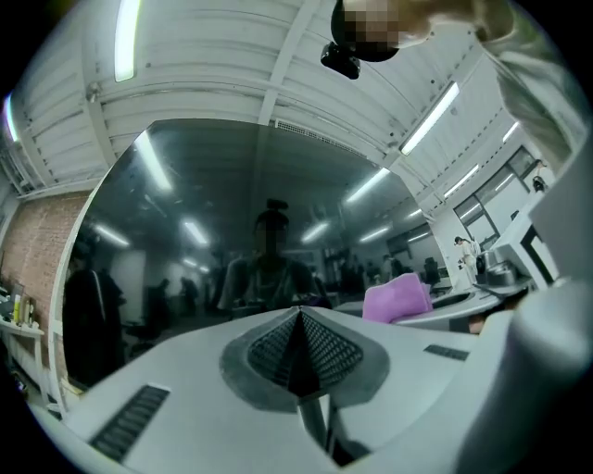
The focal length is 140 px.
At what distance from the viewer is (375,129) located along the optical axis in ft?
4.55

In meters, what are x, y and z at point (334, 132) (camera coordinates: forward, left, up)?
(1.416, -0.463, 1.281)

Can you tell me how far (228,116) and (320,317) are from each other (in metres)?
1.73

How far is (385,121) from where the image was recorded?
1.29 meters

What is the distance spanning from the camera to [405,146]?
123.6 centimetres

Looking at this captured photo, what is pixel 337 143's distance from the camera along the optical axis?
1.35 m

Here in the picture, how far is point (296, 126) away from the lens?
112.7 cm

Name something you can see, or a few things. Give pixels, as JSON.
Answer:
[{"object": "cloth", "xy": [398, 302]}, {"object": "screen", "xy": [213, 250]}]

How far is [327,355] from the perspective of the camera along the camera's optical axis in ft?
0.23

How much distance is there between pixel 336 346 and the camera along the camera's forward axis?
6.6 cm

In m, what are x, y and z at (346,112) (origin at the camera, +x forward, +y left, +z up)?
(1.204, -0.579, 1.429)

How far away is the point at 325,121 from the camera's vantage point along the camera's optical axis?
4.228ft

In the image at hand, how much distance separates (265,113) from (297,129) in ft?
1.10
